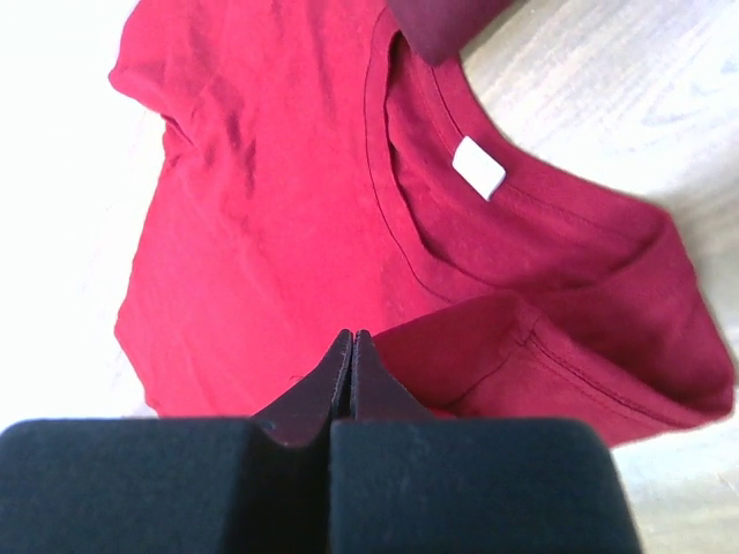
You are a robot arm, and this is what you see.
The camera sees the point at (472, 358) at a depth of 8 in.
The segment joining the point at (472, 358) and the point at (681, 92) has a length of 5 in.
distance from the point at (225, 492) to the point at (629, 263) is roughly 8 in
